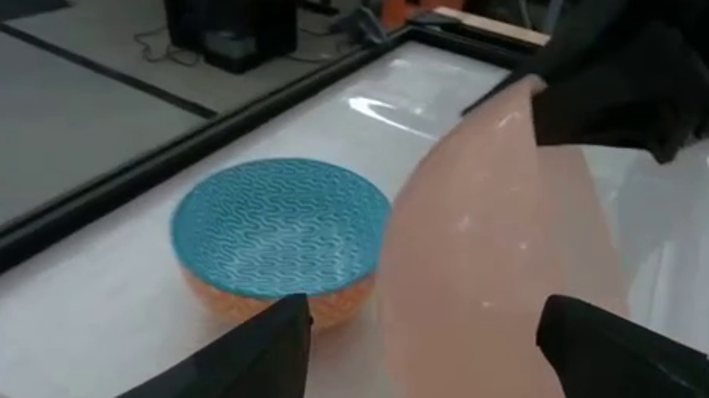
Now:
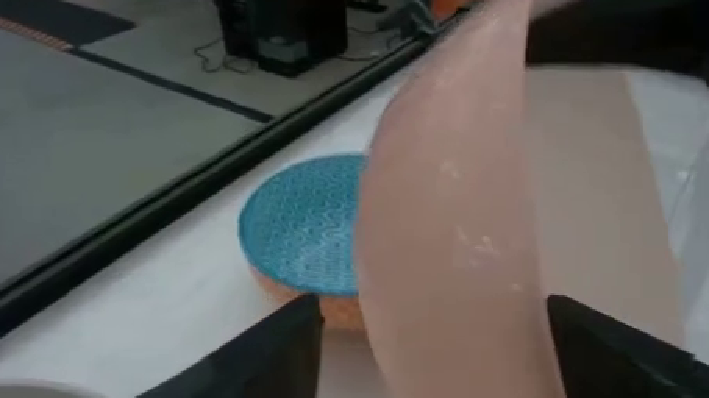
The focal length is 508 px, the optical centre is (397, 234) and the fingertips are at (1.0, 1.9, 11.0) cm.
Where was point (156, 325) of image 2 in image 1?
[75, 326]
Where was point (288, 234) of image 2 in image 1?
[222, 236]
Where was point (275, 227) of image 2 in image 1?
[209, 228]
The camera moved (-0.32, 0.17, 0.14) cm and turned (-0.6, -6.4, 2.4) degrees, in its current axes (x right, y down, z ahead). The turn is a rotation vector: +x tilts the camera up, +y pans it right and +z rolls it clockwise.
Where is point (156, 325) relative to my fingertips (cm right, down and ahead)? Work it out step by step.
In image 1: (75, 326)
Lens distortion: small
Without the rotation = (75, 326) rotated by (0.6, 6.4, -2.4) degrees = (154, 327)
Shift in x = 154 - 156 = -2 px, too small to triangulate
Depth ≈ 29.6 cm
Right of the camera = (x - centre x) * depth / focal length = (156 - 397) * 29.6 / 508 = -14.0 cm
Down from the camera = (y - centre y) * depth / focal length = (325 - 234) * 29.6 / 508 = 5.3 cm
Offset = (right, down, depth) - fingertips = (-14.0, 5.3, 29.6) - (1.0, 1.9, 11.0) = (-15.0, 3.4, 18.6) cm
Is that point where the fingertips would close? no
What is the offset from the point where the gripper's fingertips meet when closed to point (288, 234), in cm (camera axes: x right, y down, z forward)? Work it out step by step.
In image 1: (222, 236)
Lens distortion: small
Without the rotation = (222, 236) rotated by (0.6, 6.4, -2.4) degrees = (283, 237)
Shift in x = 283 - 288 = -5 px, too small to triangulate
Depth ≈ 30.8 cm
Right of the camera = (x - centre x) * depth / focal length = (288 - 397) * 30.8 / 508 = -6.6 cm
Down from the camera = (y - centre y) * depth / focal length = (234 - 234) * 30.8 / 508 = 0.0 cm
Offset = (right, down, depth) - fingertips = (-6.6, 0.0, 30.8) - (1.0, 1.9, 11.0) = (-7.6, -1.9, 19.8) cm
Is that point where the fingertips would close? no
